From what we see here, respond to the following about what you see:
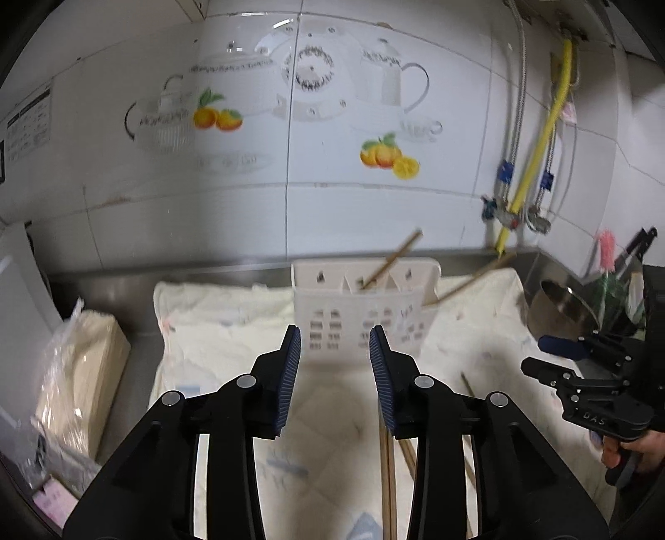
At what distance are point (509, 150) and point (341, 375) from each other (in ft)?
1.66

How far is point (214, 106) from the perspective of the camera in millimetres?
245

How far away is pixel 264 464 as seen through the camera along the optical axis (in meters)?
0.21

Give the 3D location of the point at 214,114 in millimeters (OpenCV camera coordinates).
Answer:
(-150, -192, 251)

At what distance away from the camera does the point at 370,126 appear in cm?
31.1

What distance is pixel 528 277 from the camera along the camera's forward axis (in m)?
0.56

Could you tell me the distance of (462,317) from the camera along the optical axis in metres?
0.45

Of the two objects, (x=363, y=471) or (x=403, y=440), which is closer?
(x=363, y=471)

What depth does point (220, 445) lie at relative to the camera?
1.92 inches

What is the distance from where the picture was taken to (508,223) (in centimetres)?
38.1

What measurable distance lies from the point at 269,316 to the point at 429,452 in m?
0.34

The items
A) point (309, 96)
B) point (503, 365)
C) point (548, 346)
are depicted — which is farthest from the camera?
point (503, 365)

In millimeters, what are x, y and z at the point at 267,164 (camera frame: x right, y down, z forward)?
(-88, -135, 306)

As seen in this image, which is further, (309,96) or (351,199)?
(351,199)

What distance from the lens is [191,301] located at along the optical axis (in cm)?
32.2

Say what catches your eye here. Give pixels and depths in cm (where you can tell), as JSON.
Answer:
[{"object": "plastic-wrapped beige pack", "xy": [83, 366]}, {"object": "steel bowl", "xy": [560, 307]}, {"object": "cream cloth", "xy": [233, 327], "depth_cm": 35.9}, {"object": "white slotted utensil holder", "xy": [361, 315], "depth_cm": 28.5}, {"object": "yellow hose", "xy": [536, 158], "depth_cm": 34.4}]

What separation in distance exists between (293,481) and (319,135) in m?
0.41

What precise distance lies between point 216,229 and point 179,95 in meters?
0.20
